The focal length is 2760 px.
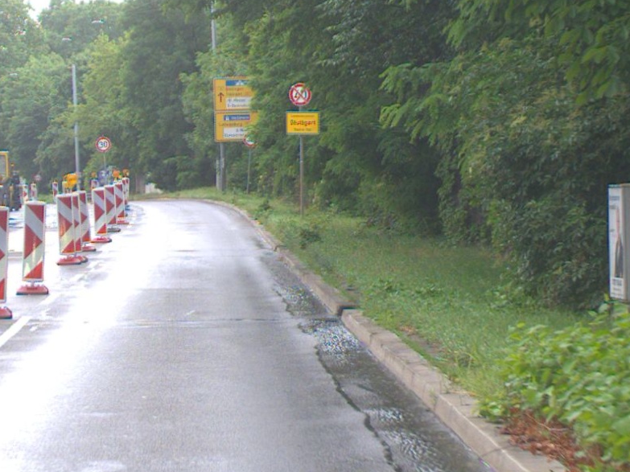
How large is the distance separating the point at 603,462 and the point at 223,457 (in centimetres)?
325

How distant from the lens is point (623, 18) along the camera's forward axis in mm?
22244

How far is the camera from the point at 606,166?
27410 mm

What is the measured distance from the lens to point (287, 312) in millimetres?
30091

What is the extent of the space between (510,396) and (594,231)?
1123 cm

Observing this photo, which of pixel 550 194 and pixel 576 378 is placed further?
pixel 550 194

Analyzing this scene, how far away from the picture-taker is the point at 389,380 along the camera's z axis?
20665 mm

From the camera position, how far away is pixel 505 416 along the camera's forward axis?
16.4m

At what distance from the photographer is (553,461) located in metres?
13.9

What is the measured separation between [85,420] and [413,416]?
214 centimetres

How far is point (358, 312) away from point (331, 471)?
15521mm

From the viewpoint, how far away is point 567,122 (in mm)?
27279

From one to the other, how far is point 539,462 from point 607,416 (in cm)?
50

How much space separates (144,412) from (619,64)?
6913 mm

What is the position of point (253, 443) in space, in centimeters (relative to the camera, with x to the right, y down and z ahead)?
(-36, 120, 1603)

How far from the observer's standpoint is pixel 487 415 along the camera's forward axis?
16678 mm

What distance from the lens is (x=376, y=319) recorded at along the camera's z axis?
28.2 metres

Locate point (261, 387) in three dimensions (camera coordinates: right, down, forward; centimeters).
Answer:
(-38, 109, 1994)

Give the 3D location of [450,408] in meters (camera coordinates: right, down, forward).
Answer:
(0.90, 1.14, 18.38)
